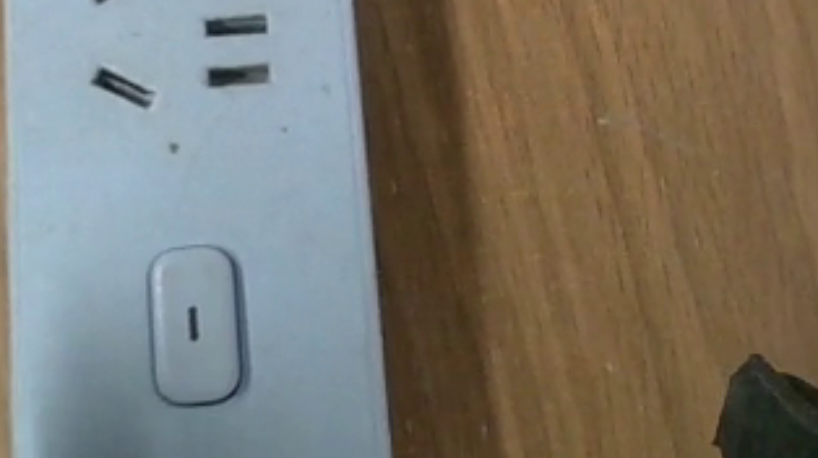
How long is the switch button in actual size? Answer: approximately 1.8 cm
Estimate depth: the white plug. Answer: approximately 11.7 cm
